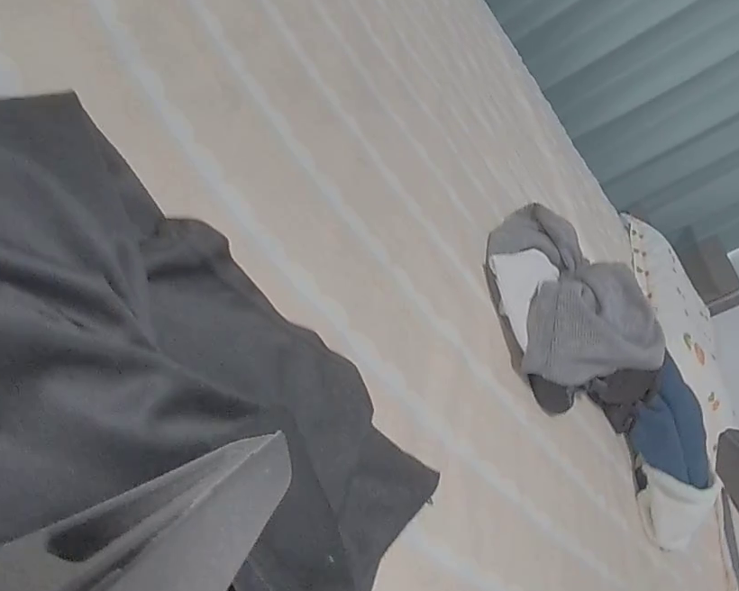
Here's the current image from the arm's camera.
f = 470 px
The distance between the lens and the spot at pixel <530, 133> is 32 inches.
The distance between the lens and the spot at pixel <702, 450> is 20 inches.
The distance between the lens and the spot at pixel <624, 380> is 20 inches.
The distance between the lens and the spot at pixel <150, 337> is 8 inches.
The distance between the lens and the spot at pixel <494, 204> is 21 inches.
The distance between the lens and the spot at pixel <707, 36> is 42 inches.
